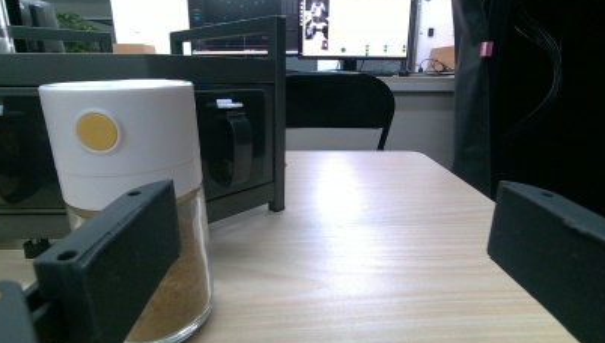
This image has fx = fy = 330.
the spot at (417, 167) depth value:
39.7 cm.
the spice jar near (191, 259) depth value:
13.6 cm.
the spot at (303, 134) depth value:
148.7 cm.
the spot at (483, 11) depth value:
117.4 cm.
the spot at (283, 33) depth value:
23.3 cm.
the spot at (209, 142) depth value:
20.2 cm.
